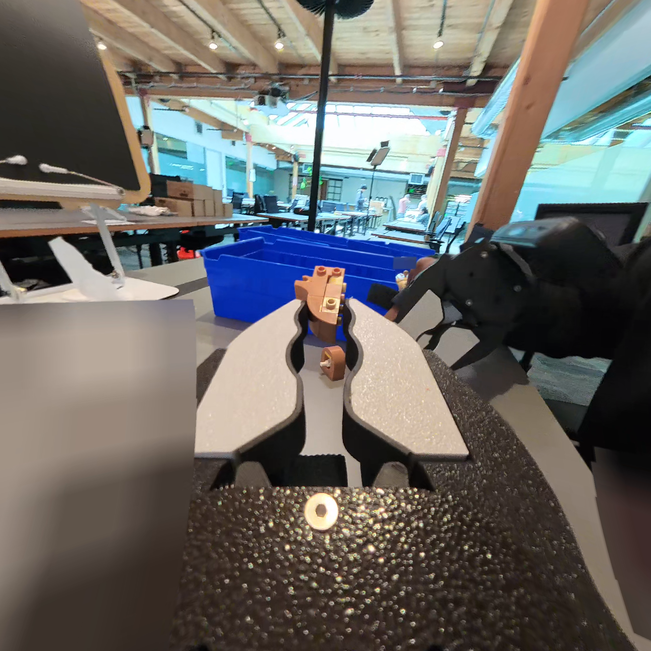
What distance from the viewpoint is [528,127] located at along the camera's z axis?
53.58 inches

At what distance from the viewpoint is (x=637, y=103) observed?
302.2 cm

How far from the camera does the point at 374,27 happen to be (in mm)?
3918

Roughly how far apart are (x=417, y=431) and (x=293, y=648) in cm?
4.4

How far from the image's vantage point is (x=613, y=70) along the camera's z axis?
2885 mm

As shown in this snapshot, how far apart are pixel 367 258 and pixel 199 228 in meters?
2.306

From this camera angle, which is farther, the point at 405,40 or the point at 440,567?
the point at 405,40

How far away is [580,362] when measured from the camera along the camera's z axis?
222.5cm

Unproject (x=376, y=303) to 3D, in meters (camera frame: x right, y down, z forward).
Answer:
(0.062, -0.026, 0.334)

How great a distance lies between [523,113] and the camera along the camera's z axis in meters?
1.346

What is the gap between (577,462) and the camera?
0.243 meters

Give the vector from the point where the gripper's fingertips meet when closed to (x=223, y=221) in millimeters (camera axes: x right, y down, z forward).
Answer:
(-904, -912, 2283)

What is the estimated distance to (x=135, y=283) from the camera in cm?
52.0

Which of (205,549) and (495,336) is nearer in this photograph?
(205,549)

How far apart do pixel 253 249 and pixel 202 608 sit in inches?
21.15

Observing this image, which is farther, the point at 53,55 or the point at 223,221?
the point at 223,221

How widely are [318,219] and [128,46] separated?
15.289ft

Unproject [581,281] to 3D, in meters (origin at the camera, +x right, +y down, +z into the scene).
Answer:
(0.147, -0.025, 0.156)

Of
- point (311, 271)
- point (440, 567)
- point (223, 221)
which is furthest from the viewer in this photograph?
point (223, 221)

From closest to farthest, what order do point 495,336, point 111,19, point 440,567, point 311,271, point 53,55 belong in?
1. point 440,567
2. point 495,336
3. point 311,271
4. point 53,55
5. point 111,19

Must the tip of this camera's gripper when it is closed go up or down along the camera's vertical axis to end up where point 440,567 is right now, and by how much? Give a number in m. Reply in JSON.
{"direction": "down", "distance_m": 0.049}

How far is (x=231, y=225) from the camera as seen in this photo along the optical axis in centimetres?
302.6

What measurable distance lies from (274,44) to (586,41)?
4.574 meters

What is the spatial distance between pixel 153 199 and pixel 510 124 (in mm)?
2947

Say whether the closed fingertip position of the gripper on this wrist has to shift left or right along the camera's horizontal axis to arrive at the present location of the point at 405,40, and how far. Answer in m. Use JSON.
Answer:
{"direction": "right", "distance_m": 1.222}

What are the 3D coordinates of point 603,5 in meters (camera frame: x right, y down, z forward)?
(3.171, -3.659, 3.121)

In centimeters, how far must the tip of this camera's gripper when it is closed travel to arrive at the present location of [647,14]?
483.5
